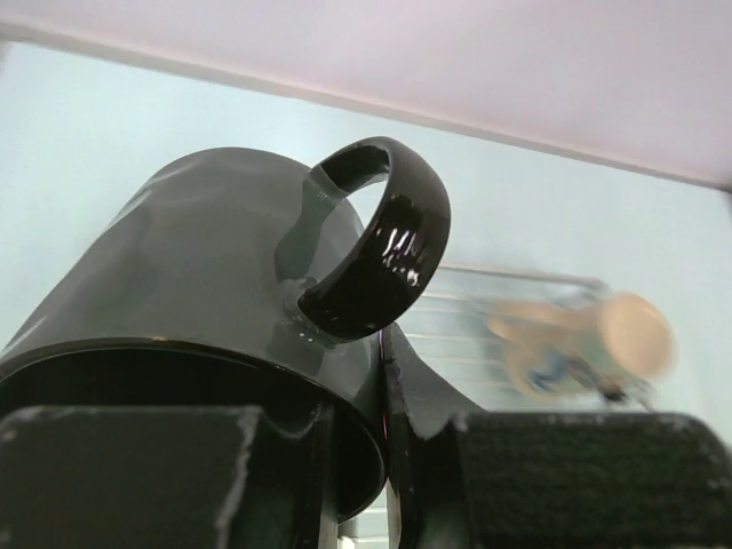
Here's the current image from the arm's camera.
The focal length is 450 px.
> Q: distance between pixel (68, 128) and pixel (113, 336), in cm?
52.5 cm.
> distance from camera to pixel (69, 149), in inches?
18.7 in.
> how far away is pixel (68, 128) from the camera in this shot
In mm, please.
484 mm.
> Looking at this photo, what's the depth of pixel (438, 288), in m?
0.551 m.
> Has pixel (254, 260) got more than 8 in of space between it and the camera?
No.
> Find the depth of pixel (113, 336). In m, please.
0.079 m.
